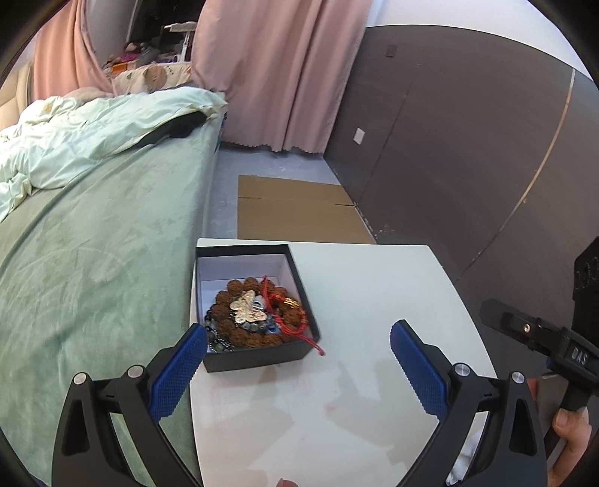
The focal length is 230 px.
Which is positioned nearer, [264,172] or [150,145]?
[150,145]

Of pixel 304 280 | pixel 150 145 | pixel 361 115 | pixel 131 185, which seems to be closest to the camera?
pixel 304 280

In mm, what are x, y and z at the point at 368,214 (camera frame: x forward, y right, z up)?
(1243, 388, 237)

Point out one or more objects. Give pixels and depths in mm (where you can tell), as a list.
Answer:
- green bed cover [93, 262]
- white rectangular table [374, 299]: 319 mm

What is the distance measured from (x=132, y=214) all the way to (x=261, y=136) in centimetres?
143.3

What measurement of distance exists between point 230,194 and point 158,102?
26.99 inches

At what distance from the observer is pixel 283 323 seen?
0.221 meters

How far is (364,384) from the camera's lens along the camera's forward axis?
22.9 centimetres

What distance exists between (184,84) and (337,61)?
1038mm

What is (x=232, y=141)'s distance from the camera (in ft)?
4.832

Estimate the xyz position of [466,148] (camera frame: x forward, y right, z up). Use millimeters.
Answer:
(610, 612, 398)

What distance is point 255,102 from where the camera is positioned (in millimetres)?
1256

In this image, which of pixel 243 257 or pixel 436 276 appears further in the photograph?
pixel 436 276

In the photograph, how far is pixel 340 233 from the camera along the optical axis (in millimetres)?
1156

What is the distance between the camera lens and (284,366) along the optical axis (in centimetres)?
22.5

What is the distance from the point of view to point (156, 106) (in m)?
0.494

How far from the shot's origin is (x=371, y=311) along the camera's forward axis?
0.995ft

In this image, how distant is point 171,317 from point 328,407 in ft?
0.658
